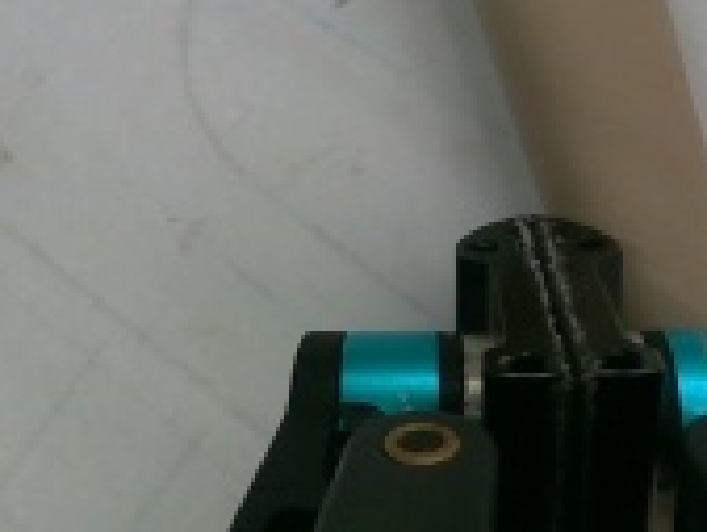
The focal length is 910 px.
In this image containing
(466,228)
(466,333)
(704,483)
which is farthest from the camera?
(466,228)

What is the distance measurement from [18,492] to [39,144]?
4.9 centimetres

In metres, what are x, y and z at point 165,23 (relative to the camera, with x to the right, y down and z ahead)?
(-0.027, -0.035, 0.133)

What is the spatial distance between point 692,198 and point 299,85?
0.058 m

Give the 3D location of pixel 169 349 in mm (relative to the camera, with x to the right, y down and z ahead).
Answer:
(-24, 11, 125)

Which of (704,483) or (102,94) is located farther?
(102,94)

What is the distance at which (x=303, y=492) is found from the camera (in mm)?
75

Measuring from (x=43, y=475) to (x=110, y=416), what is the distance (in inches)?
0.49

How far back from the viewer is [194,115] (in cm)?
12.9

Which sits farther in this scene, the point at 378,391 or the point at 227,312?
the point at 227,312

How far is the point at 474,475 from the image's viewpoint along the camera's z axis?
6.6cm

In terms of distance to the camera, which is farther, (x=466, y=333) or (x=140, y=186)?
(x=140, y=186)

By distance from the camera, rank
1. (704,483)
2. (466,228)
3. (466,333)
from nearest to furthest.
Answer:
(704,483)
(466,333)
(466,228)

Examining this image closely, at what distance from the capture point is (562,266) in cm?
8.5

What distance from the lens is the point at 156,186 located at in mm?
129

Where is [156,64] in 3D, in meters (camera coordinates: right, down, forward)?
(-0.028, -0.029, 0.132)

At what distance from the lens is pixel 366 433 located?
0.236ft

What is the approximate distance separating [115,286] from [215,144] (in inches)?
0.94

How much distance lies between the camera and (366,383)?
0.082m

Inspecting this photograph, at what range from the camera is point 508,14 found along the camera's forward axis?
0.298 ft

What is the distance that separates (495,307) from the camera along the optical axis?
3.37 inches

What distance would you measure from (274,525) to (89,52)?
0.285 ft
